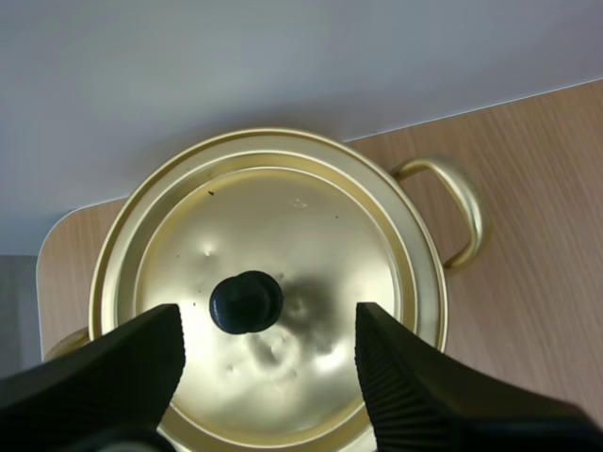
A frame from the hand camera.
true distance the lid seen at (x=283, y=282) to the point at (x=100, y=261) (millimeters) ... 93
larger camera distance the lid seen at (x=283, y=282) or the black knob seen at (x=248, y=302) ... lid
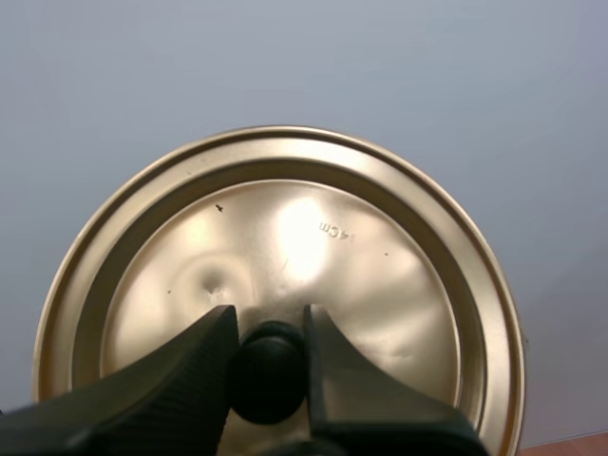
true distance the point at (x=521, y=281) to the point at (x=254, y=94) (millimeters) ... 409
larger camera distance the point at (x=28, y=368) or the point at (x=257, y=95) ... point at (x=28, y=368)
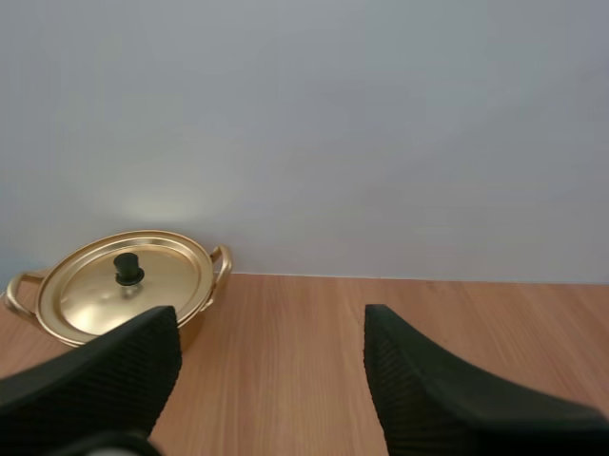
true distance the point at (x=475, y=120) to the pot seen at (x=224, y=263) (millimeters) ... 310
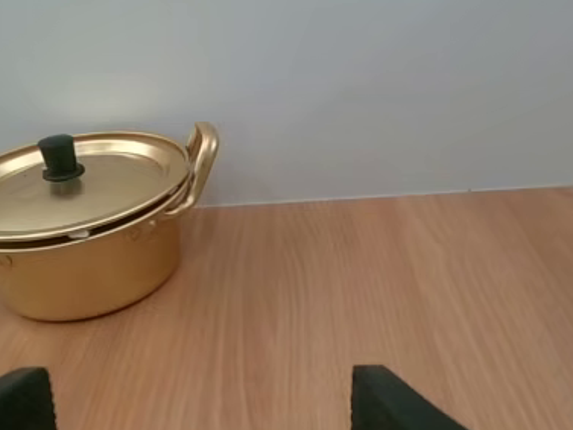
true distance the lid seen at (x=96, y=183) to the point at (x=120, y=192) (millimeters) ... 25
